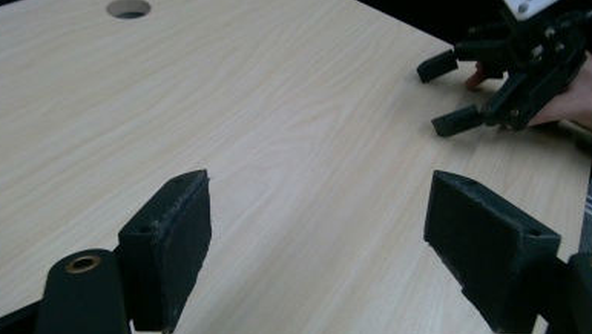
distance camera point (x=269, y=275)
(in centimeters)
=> 22.6cm.
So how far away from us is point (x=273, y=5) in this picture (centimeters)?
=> 44.5cm.
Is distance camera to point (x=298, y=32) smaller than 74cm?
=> Yes.
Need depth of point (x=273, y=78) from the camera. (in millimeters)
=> 352mm.
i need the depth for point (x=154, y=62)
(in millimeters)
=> 341mm.
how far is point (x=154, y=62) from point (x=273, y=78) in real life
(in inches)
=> 4.9in.
